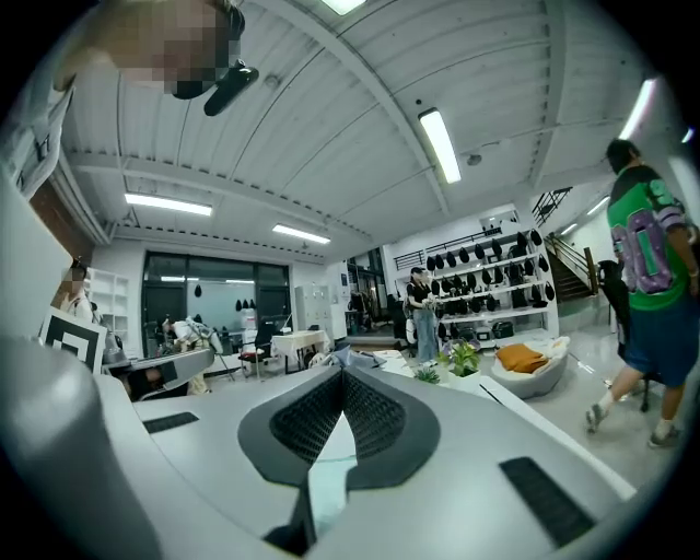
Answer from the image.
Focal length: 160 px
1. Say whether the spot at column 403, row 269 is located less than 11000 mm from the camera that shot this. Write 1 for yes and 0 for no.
1
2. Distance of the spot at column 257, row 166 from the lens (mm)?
I'd say 1615 mm.
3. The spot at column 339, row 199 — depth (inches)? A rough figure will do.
100 in, roughly.
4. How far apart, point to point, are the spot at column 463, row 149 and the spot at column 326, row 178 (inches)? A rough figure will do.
I get 75 in.
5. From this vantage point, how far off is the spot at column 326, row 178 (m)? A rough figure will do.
It's roughly 2.05 m from the lens.
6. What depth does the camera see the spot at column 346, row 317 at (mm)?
Roughly 4924 mm.
